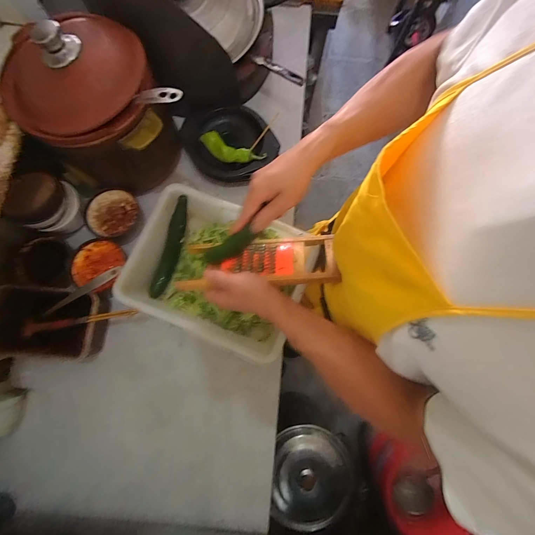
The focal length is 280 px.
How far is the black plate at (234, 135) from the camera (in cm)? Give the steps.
Opposite edges: (182, 144), (280, 144)
Real span ~ 22.9 cm
Span in pixels = 280 - 182 = 98 px
Distance = focal length * real span / span in pixels = 280 * 22.9 / 98 = 65.4 cm
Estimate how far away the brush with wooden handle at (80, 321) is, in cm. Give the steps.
Opposite edges: (23, 331), (134, 309)
Real span ~ 20.2 cm
Span in pixels = sqrt((134 - 23)**2 + (331 - 309)**2) = 113 px
Distance = focal length * real span / span in pixels = 280 * 20.2 / 113 = 50.1 cm
